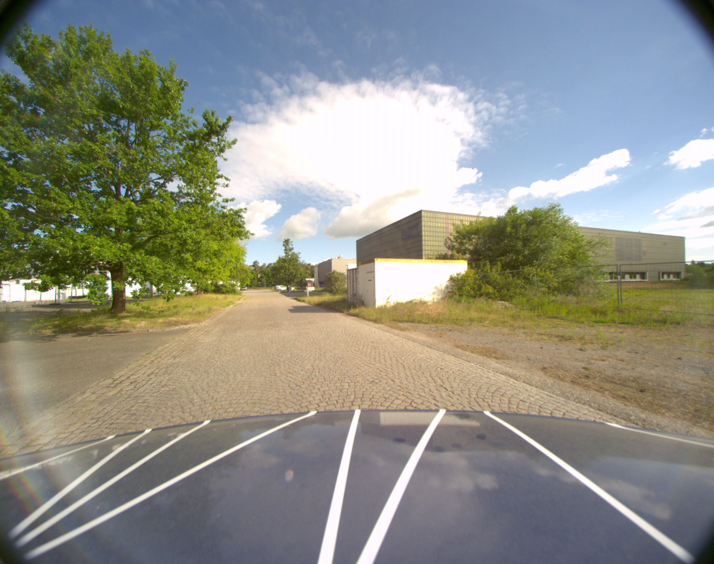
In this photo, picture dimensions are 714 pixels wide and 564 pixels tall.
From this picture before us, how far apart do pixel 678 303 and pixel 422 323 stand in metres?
14.9

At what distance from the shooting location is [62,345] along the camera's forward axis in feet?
25.0

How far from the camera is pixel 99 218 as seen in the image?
767 cm

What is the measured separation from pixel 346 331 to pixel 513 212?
1526cm

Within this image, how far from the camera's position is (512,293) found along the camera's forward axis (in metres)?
13.6

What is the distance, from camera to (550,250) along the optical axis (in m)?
15.4

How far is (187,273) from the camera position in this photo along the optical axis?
10202 mm

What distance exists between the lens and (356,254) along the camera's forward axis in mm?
52094

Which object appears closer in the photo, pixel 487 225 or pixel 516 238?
pixel 516 238

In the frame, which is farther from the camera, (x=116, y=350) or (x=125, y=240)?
(x=125, y=240)

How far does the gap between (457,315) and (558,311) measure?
423 centimetres

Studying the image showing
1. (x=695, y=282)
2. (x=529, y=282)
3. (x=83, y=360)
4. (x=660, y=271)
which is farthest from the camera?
(x=660, y=271)

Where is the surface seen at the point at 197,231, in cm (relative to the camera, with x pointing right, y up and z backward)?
(-664, 222, -1038)

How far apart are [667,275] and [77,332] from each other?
86.7 m

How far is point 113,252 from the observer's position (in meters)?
7.92

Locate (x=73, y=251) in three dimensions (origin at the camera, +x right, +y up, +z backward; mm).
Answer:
(-8239, 974, -7248)

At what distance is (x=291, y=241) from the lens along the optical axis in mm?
66421

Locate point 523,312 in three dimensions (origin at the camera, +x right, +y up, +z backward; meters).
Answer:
(7.72, -1.30, -11.70)

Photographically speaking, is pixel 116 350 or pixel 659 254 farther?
pixel 659 254

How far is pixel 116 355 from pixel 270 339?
3.67 metres

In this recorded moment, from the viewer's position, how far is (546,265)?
1798 centimetres

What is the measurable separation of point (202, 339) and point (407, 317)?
7633 mm

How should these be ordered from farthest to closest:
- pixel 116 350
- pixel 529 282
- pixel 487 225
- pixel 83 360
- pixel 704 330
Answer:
pixel 487 225, pixel 529 282, pixel 704 330, pixel 116 350, pixel 83 360
